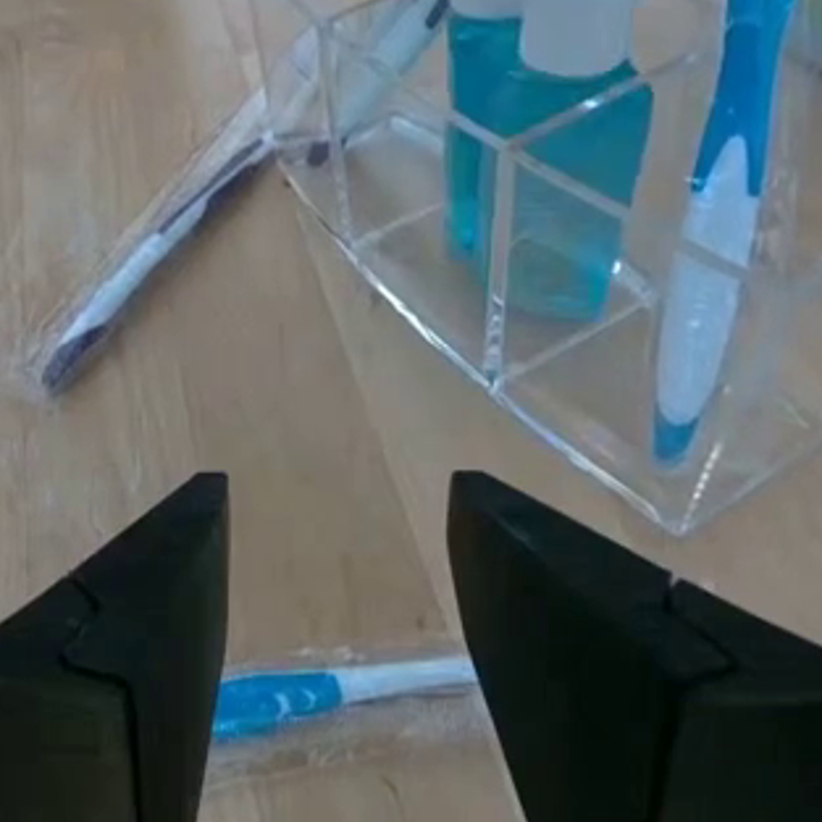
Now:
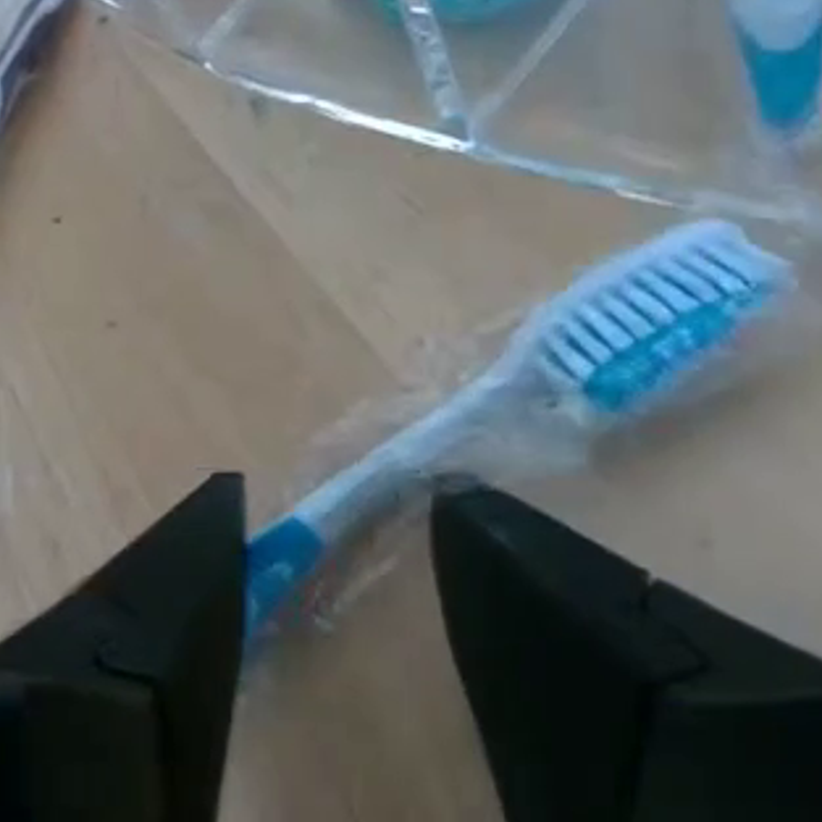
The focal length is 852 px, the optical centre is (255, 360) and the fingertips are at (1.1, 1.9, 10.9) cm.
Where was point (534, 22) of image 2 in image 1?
[560, 332]
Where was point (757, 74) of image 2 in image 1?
[657, 429]
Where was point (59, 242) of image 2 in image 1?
[213, 329]
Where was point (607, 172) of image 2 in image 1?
[569, 443]
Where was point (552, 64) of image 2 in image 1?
[560, 363]
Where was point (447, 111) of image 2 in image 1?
[489, 364]
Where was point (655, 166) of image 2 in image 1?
[596, 451]
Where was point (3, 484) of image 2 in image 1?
[134, 474]
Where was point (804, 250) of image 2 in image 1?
[651, 531]
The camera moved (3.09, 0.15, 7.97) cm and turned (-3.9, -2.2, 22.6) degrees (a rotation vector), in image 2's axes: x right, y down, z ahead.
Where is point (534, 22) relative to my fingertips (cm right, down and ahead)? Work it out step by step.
Same point in image 1: (560, 332)
Lens distortion: small
Corrected for the turn = (560, 332) rotated by (3.9, 2.2, -22.6) degrees = (553, 150)
Shift in y = 150 - 22 = 128 px
Pixels from centre = 150 - 360 = -210 px
Depth = (focal length · move down - pixels from centre · move ahead) / shift = (852 · 0.15 - (-210) · 7.97) / 128 = (127.8 - (-1673.7)) / 128 = 1801.5 / 128 = 14.1 cm
Right of the camera = (x - centre x) · depth / focal length = (534 - 255) · 14.1 / 852 = 4.6 cm
Down from the camera = (y - centre y) · depth / focal length = (22 - 360) · 14.1 / 852 = -5.6 cm
From the fingertips = (right, down, depth) - fingertips = (4.6, -5.6, 14.1) - (1.1, 1.9, 10.9) = (3.5, -7.5, 3.2) cm
Would closing now pinch that exact spot? no
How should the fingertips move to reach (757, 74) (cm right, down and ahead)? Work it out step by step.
Same point in image 1: (657, 429)
Lens distortion: small
Corrected for the turn = (657, 429) rotated by (3.9, 2.2, -22.6) degrees = (682, 203)
Shift in y = 203 - 74 = 129 px
Pixels from centre = 203 - 360 = -157 px
Depth = (focal length · move down - pixels from centre · move ahead) / shift = (852 · 0.15 - (-157) · 7.97) / 129 = (127.8 - (-1251.29)) / 129 = 1379.09 / 129 = 10.7 cm
Right of the camera = (x - centre x) · depth / focal length = (757 - 255) · 10.7 / 852 = 6.3 cm
Down from the camera = (y - centre y) · depth / focal length = (74 - 360) · 10.7 / 852 = -3.6 cm
From the fingertips = (right, down, depth) - fingertips = (6.3, -3.6, 10.7) - (1.1, 1.9, 10.9) = (5.2, -5.5, -0.2) cm
Would closing now pinch that exact spot? no
